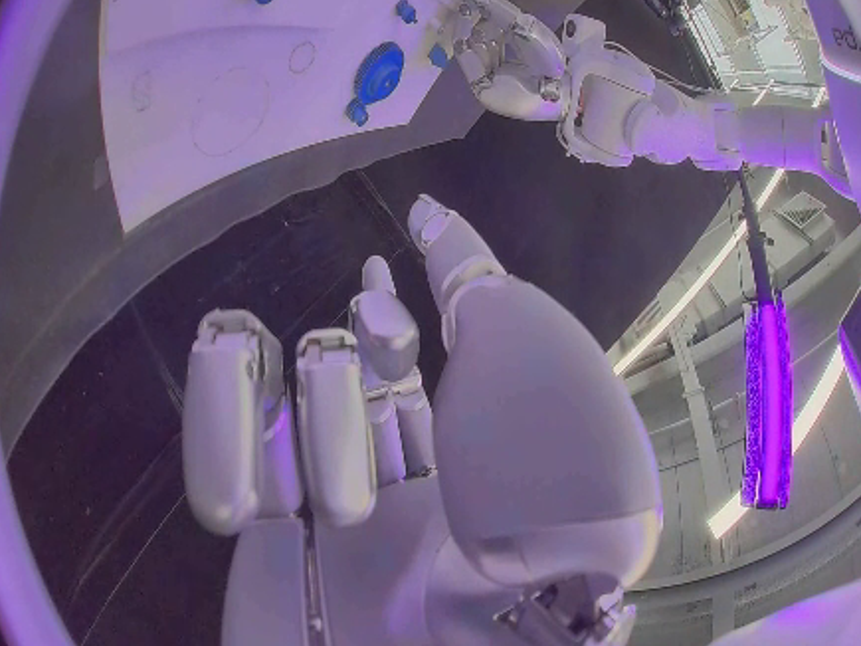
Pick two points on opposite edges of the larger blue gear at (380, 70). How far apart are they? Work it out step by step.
Actual size ≈ 5.8 cm
Edges: (364, 103), (393, 45)
Apparent size = √((393 - 364)² + (103 - 45)²) = 65 px
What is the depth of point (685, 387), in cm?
181.7
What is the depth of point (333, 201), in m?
0.851
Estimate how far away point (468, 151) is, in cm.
91.1
